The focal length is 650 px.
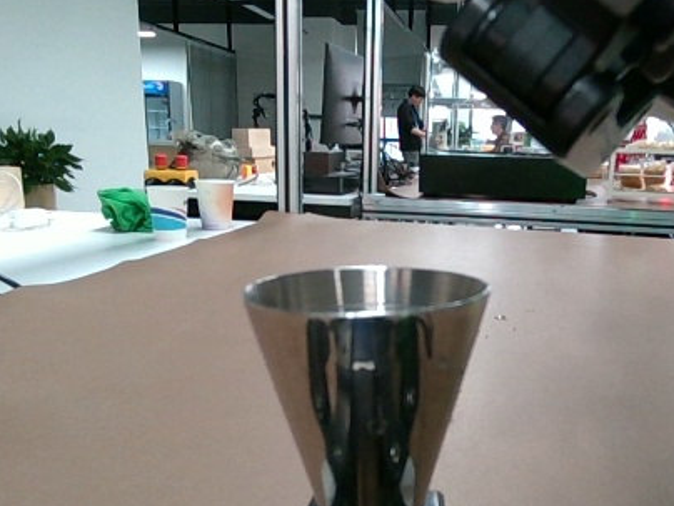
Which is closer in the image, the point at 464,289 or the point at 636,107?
the point at 464,289

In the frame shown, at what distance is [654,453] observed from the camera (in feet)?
1.08

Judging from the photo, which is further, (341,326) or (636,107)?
(636,107)

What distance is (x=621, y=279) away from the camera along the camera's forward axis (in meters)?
0.78

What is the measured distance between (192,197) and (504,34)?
111.6 centimetres

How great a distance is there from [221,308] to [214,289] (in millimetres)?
76

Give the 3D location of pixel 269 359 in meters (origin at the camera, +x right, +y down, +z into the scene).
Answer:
(-0.012, 0.019, 0.115)

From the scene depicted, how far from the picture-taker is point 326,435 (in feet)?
0.36

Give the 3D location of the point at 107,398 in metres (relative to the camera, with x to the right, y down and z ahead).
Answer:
(-0.144, 0.092, 0.421)

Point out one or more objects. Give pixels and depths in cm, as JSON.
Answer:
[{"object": "metal cup", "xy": [366, 373], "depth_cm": 10.4}]

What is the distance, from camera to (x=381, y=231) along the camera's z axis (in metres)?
1.17

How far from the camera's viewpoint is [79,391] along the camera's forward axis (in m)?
0.43

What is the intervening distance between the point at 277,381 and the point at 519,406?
32.1 cm

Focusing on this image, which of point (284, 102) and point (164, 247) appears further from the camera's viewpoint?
point (284, 102)

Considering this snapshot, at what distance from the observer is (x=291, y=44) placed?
126.8 cm

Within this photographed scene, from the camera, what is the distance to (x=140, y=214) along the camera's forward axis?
3.846 ft

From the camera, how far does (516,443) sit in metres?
0.35

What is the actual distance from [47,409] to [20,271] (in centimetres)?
50.7
